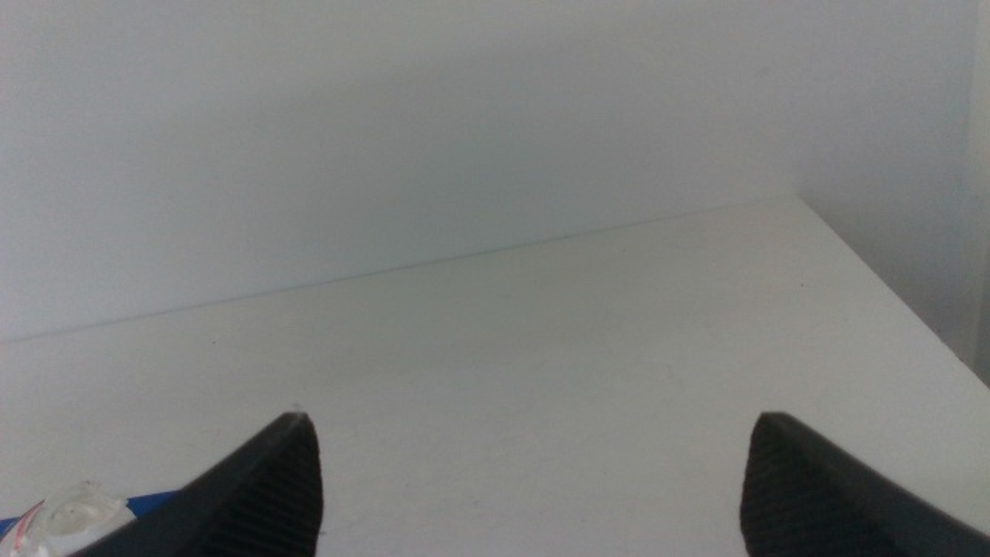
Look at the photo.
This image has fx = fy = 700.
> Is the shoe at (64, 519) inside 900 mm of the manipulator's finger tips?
yes
